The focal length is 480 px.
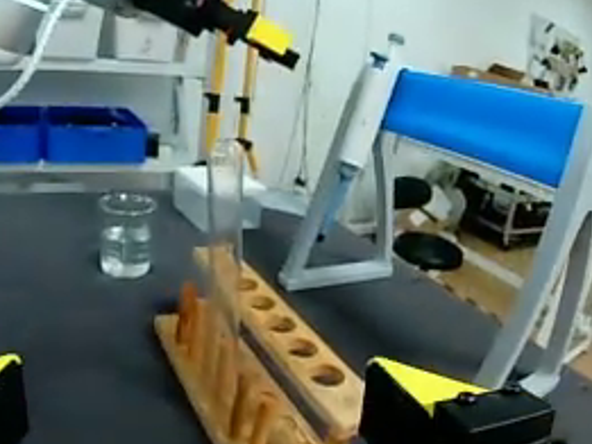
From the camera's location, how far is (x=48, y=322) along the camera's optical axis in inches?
15.96

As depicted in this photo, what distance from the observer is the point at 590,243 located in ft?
1.132

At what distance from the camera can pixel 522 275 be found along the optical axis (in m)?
2.843

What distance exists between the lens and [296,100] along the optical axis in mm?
2823

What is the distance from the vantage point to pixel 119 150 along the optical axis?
5.858ft

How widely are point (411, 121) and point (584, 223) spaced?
0.197m

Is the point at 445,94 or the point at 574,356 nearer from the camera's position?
the point at 445,94

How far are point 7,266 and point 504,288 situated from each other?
270.8 cm

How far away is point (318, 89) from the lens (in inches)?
113.46

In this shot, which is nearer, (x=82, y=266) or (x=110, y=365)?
(x=110, y=365)

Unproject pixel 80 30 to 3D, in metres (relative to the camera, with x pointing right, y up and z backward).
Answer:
(-0.782, 0.720, -1.550)

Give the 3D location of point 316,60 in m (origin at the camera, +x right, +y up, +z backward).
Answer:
(0.147, 0.979, -2.808)

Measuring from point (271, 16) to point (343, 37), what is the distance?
533 millimetres

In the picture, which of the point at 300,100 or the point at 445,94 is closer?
the point at 445,94

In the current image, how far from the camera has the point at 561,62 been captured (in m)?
4.238

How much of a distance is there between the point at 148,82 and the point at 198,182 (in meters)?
1.860

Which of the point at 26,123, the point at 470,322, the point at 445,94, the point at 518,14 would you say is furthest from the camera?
the point at 518,14

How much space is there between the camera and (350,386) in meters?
0.271

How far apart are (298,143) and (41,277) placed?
8.289 feet

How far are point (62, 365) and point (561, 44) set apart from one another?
5.208 meters

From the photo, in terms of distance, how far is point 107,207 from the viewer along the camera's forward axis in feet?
1.676

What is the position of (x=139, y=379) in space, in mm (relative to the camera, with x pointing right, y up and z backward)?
(-124, -132, -364)

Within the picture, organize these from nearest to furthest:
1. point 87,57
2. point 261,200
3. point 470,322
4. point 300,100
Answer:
point 470,322
point 261,200
point 87,57
point 300,100
